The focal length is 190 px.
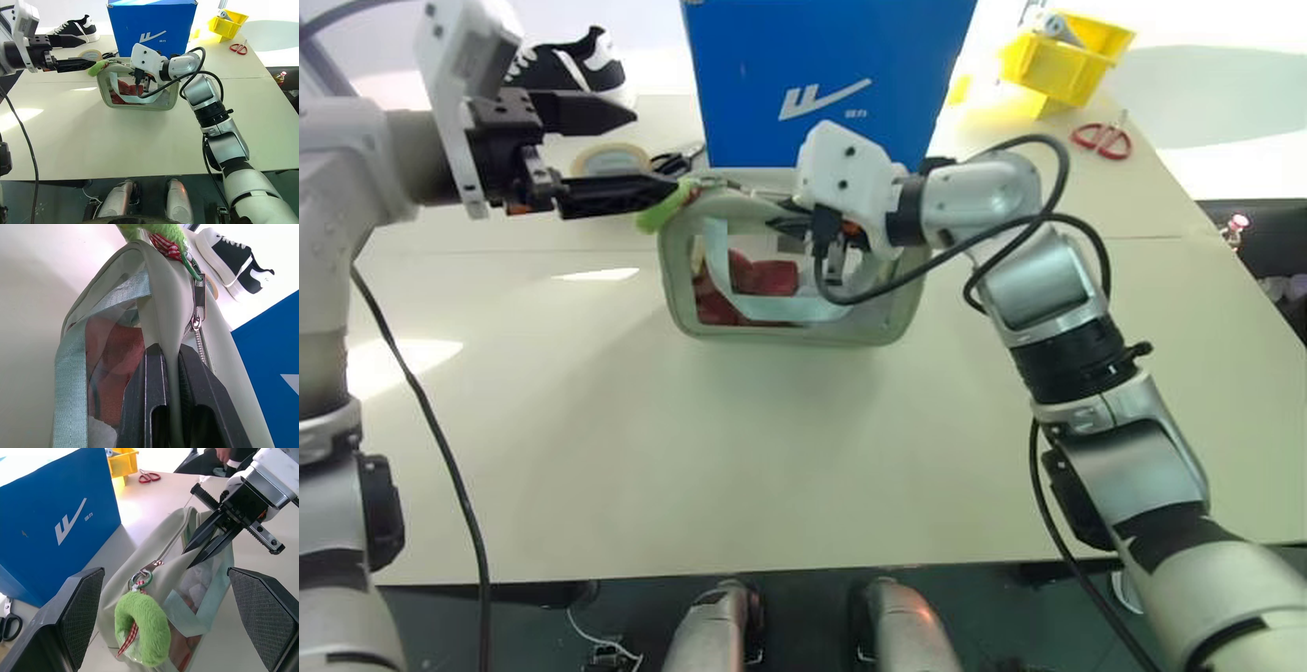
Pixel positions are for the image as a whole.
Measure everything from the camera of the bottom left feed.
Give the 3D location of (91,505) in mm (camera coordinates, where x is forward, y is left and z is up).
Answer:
(418, 130, 125)

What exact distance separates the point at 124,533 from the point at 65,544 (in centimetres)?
18.9

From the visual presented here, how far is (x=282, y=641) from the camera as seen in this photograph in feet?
0.202

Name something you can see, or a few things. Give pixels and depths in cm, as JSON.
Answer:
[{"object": "green plush keychain", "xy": [142, 627], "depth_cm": 12.8}]

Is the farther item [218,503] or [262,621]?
[218,503]

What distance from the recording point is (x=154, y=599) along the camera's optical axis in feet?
0.512

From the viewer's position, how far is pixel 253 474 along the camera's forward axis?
171 mm

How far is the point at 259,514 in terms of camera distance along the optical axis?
18.6cm

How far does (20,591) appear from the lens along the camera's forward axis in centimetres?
33.8

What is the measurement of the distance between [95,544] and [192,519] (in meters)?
0.290

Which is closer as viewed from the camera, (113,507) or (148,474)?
(113,507)

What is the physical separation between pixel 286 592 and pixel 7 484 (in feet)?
1.084

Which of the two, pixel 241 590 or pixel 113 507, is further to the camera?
pixel 113 507

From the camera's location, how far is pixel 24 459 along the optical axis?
31.8cm

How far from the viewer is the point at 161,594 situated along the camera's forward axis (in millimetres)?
161

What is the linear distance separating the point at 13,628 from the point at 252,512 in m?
0.443

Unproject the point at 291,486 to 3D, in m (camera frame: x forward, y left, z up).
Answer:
(0.158, -0.124, 0.064)

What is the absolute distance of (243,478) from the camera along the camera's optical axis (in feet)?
0.594
